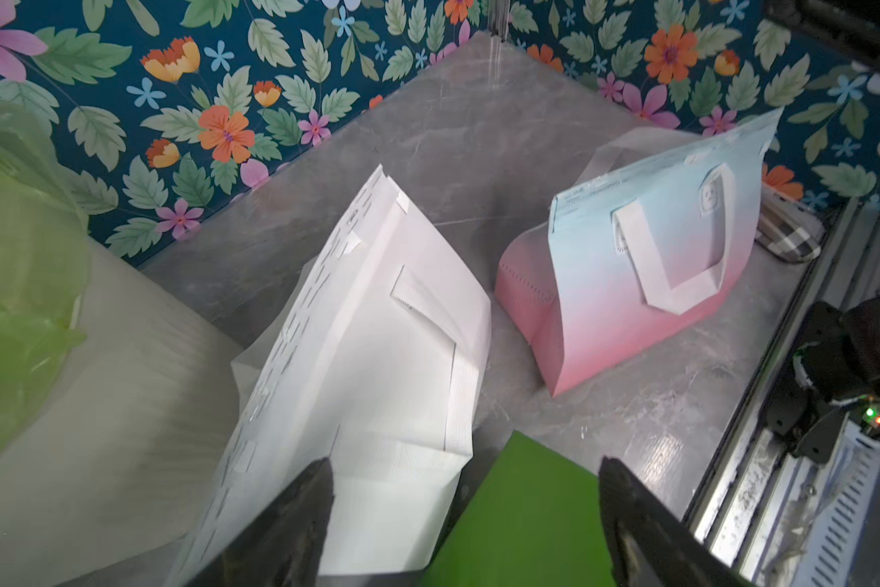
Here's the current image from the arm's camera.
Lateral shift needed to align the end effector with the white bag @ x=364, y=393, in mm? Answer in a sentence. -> The TCP must translate sideways to align with the white bag @ x=364, y=393, by 75 mm to the left.
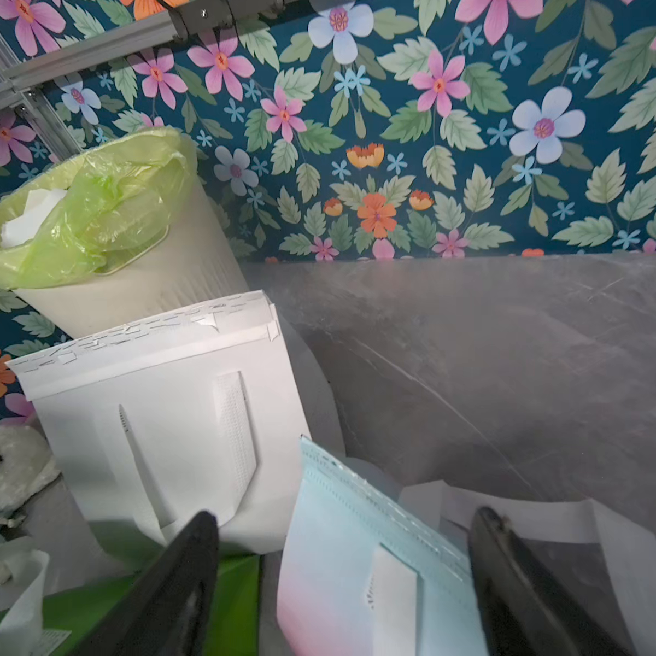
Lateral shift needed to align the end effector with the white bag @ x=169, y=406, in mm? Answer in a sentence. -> The TCP must translate sideways to align with the white bag @ x=169, y=406, by 143 mm to the left.
